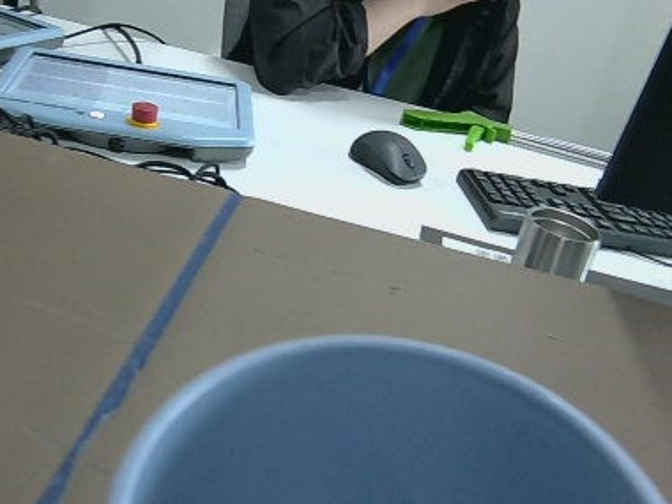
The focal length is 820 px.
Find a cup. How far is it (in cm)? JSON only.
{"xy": [556, 241], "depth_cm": 60.9}
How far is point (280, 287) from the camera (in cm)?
49.9
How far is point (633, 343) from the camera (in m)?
0.522
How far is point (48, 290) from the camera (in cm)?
44.7
